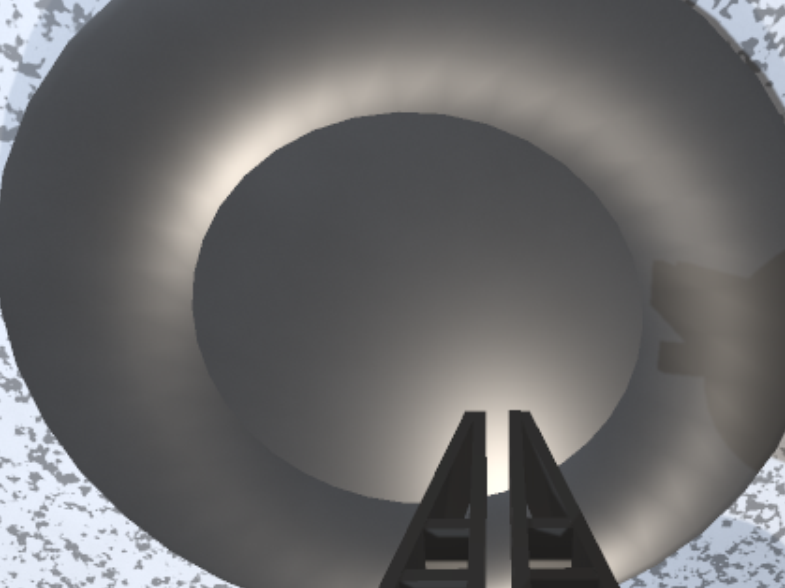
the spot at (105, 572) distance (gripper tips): 0.235 m
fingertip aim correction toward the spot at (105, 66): left by 0.095 m and up by 0.042 m
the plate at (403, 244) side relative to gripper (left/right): left
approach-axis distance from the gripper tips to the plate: 0.110 m
